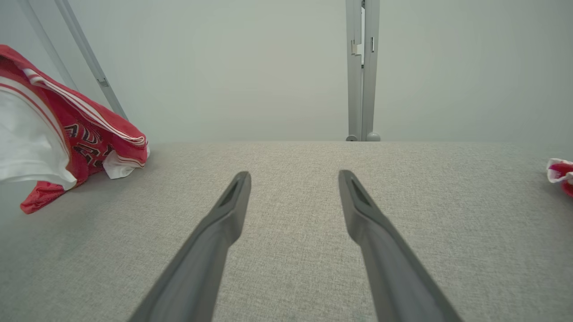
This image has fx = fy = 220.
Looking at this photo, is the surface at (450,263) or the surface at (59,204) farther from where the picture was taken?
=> surface at (59,204)
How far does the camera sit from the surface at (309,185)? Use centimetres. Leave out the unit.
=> 28.7
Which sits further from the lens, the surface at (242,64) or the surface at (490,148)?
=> surface at (242,64)
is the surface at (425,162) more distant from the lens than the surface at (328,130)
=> no
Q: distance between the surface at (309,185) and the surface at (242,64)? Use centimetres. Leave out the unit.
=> 50.7
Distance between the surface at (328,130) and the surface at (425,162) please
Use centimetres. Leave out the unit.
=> 40.9
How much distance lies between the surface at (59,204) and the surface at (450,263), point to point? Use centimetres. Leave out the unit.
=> 53.6
